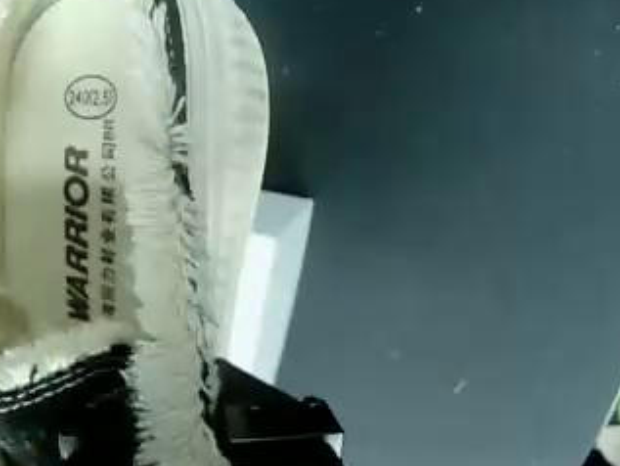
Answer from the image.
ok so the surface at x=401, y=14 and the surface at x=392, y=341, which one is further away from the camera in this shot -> The surface at x=392, y=341.
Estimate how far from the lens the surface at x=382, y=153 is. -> 32.3 centimetres.
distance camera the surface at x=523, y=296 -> 33.0 centimetres.
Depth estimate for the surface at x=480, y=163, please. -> 31.4 centimetres.
